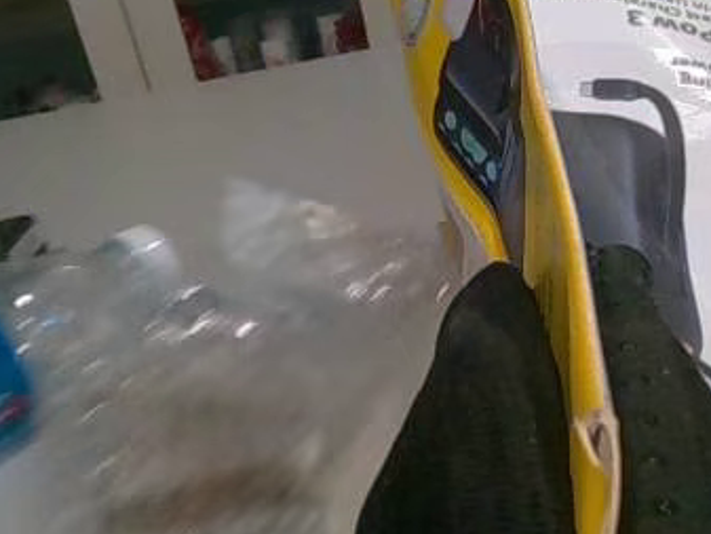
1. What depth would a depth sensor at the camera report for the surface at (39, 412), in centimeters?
about 26.2 cm
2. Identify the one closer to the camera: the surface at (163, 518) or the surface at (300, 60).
the surface at (163, 518)
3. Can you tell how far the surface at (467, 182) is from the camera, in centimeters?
about 12.9 cm
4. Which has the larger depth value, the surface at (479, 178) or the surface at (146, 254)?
the surface at (146, 254)
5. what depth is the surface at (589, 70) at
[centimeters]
about 14.6 cm
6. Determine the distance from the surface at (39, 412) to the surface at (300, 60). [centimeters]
about 105.1 cm
